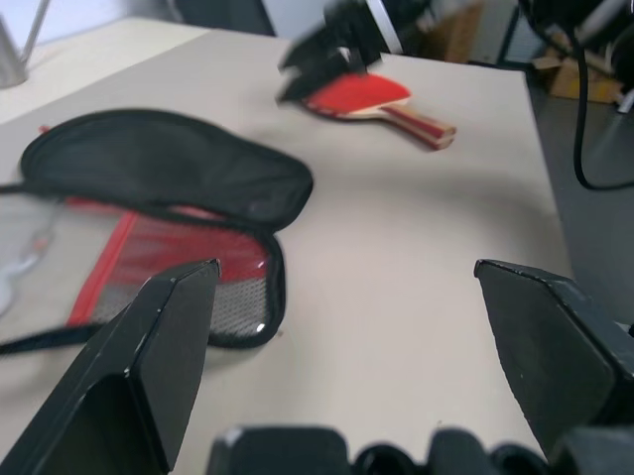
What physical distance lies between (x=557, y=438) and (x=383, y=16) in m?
0.319

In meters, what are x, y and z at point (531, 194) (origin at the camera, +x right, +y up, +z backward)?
(0.206, 0.041, -0.373)

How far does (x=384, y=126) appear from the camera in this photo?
0.471 metres

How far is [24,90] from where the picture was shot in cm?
50.6

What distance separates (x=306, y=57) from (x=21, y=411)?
32.9 cm

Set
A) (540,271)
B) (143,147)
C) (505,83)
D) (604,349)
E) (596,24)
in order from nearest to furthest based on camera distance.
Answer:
(604,349) → (540,271) → (596,24) → (143,147) → (505,83)

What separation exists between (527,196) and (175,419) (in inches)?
15.01

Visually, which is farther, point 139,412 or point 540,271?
point 540,271

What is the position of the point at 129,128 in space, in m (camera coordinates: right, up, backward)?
(-0.200, 0.117, -0.418)

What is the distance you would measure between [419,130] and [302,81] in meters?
0.162

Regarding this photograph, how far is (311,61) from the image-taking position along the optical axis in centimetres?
34.7

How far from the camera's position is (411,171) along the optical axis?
397 mm

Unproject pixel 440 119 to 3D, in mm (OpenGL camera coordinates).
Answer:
(155, 149, -493)

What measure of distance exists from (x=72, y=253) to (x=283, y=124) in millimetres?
265

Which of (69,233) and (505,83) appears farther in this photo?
(505,83)

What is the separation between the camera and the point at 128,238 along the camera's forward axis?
0.282m

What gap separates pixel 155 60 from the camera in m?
0.611

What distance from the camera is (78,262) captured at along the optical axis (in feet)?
0.910

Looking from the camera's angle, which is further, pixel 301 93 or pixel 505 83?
pixel 505 83

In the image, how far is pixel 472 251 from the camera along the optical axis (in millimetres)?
308

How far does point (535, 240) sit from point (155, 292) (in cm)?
32.5

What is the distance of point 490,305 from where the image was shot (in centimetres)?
9.8

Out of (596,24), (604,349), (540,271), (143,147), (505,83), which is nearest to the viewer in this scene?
(604,349)
